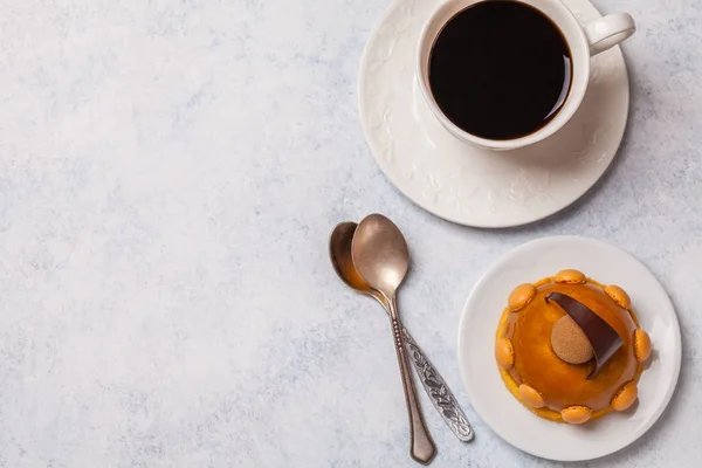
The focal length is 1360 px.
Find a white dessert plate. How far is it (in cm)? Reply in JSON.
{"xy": [508, 405], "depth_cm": 74.3}
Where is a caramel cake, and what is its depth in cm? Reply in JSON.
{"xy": [571, 348], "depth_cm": 69.6}
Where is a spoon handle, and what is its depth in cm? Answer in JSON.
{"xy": [413, 407], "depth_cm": 75.7}
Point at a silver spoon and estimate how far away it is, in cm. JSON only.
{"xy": [386, 280], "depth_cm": 76.0}
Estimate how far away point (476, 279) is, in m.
0.766
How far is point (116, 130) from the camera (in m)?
0.785
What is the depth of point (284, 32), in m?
0.777
